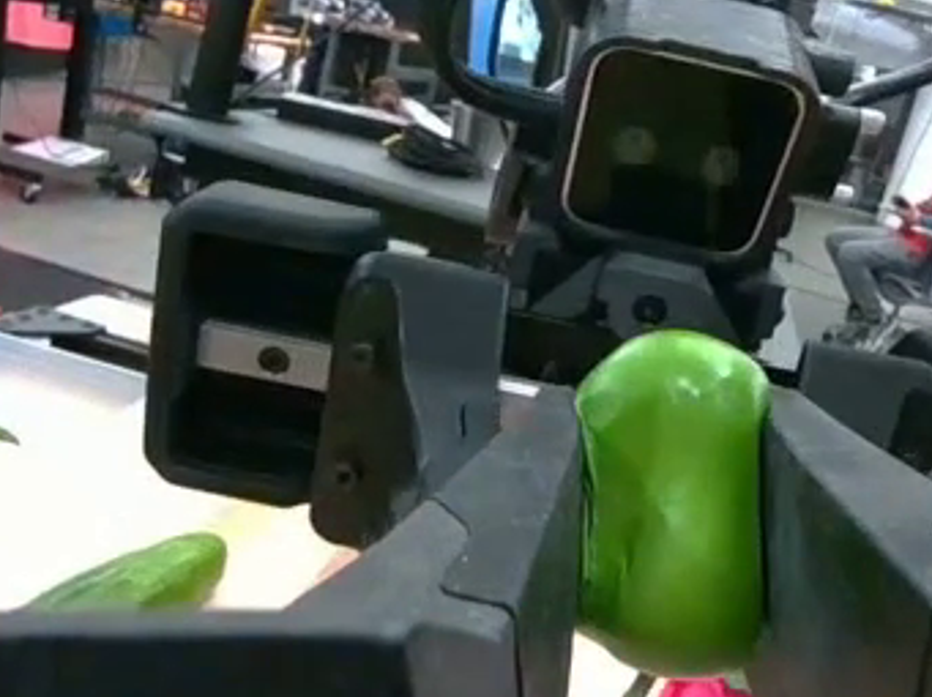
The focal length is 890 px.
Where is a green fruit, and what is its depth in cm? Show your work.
Pixel: (676, 394)
Edge pixels: (673, 332), (673, 676)
Span in the image = 676 - 332 = 344 px
Physical span ≈ 3.7 cm
Distance = focal length × physical span / span in the image = 890 × 3.7 / 344 = 9.6 cm
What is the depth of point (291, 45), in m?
4.641
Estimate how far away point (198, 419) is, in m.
0.179
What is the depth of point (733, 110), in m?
0.179
